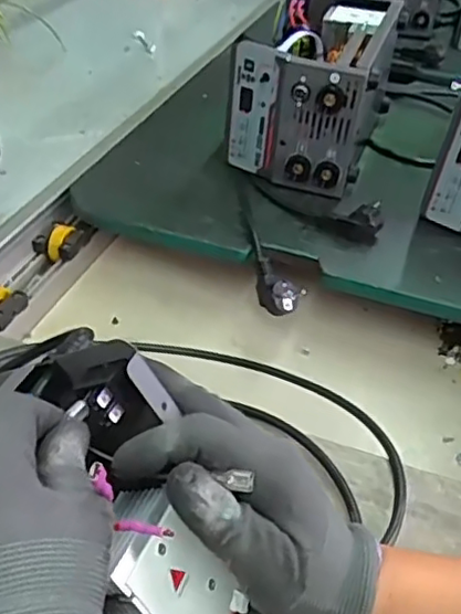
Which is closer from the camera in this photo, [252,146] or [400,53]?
[252,146]

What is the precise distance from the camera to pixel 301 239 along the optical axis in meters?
0.785

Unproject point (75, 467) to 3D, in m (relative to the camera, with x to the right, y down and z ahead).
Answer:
(-0.068, 0.071, 0.295)

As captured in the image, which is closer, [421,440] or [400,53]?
[421,440]

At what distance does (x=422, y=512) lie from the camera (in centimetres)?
52.5

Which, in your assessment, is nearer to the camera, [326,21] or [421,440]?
[421,440]

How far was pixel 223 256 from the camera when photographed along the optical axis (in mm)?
769

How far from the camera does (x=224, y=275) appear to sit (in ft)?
2.776

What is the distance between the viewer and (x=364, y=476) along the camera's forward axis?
1.798 ft

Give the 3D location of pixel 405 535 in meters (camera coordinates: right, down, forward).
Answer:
(0.131, 0.172, 0.510)

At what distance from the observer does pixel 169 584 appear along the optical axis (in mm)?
328

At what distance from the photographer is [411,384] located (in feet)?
2.416

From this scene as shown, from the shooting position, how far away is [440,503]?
53.2 cm

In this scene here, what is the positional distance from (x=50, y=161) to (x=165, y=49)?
676 millimetres

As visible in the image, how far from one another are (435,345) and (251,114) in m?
0.350

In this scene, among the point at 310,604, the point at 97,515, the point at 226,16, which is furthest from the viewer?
the point at 226,16

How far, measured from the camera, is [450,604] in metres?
0.335

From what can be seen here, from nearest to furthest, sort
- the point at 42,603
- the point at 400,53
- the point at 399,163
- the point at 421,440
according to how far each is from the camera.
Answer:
1. the point at 42,603
2. the point at 421,440
3. the point at 399,163
4. the point at 400,53

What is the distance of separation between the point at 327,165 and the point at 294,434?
387 millimetres

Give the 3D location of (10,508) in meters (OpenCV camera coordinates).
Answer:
(-0.079, 0.073, 0.239)

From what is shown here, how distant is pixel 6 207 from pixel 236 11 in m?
0.838

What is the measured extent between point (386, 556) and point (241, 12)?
130.2 centimetres
